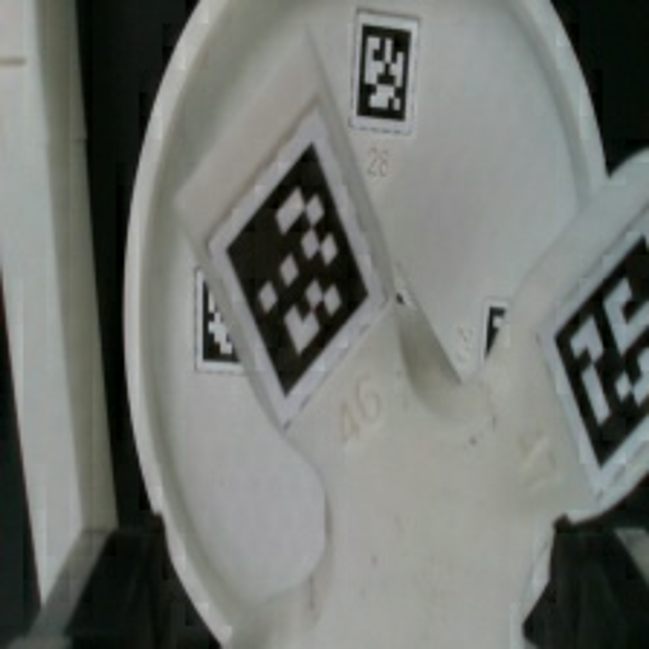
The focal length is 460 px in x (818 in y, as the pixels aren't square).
<question>Tell me the distance from the viewpoint to the spot at pixel (114,189). A rough figure will do.</question>
<answer>19 centimetres.</answer>
<question>Tell me the distance from the viewpoint to the spot at pixel (210,299). A rough figure will do.</question>
<answer>20 centimetres.</answer>
<question>Tell me the distance from the viewpoint to the spot at pixel (401,241). A rough figure will do.</question>
<answer>20 centimetres.</answer>
<question>Tell me the distance from the viewpoint to the spot at pixel (386,412). A rough figure will do.</question>
<answer>9 centimetres.</answer>
<question>Tell me the distance from the viewpoint to the spot at pixel (195,178). A rough figure will do.</question>
<answer>9 centimetres.</answer>
<question>Tell me the distance from the viewpoint to the spot at pixel (227,218). A rough figure will do.</question>
<answer>9 centimetres.</answer>
<question>Judging from the image, how far is the spot at pixel (114,189) from the spot at pixel (227,218)? A rough figure will do.</question>
<answer>13 centimetres.</answer>
<question>For this image, is the spot at pixel (412,520) less than 20 centimetres away from the camera?</question>
<answer>Yes.</answer>
